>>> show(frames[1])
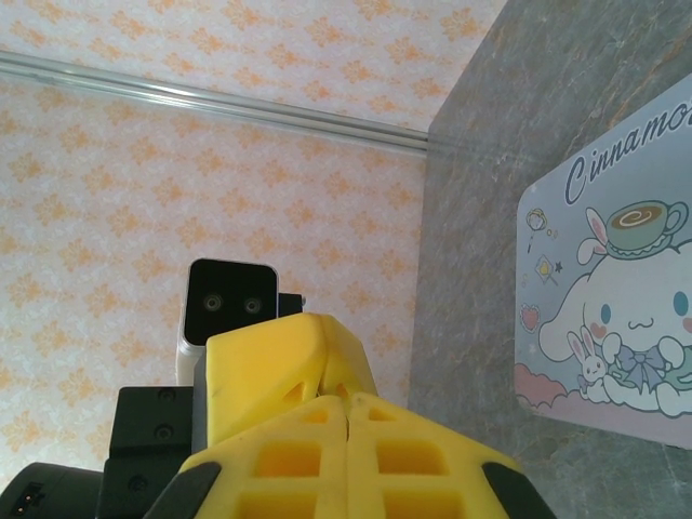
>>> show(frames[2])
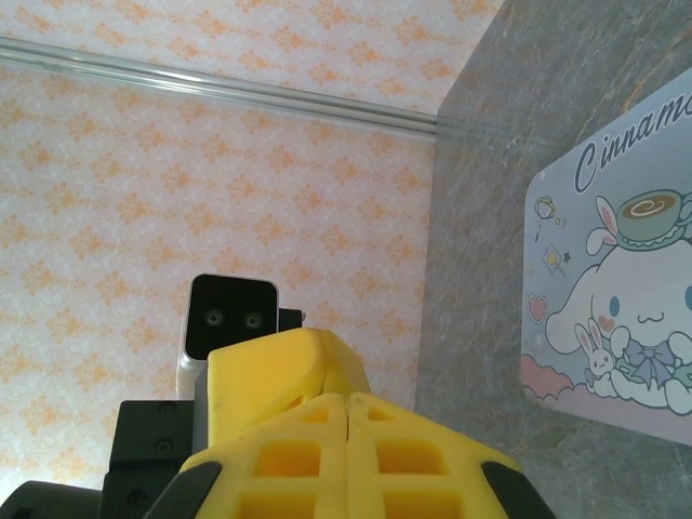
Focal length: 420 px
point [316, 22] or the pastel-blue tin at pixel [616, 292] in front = pastel-blue tin at pixel [616, 292]
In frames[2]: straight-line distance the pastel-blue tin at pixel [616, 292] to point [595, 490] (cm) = 17
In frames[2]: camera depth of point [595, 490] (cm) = 27
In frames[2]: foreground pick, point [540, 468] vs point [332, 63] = point [540, 468]
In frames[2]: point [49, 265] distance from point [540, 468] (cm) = 78
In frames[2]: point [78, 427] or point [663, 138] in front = point [663, 138]
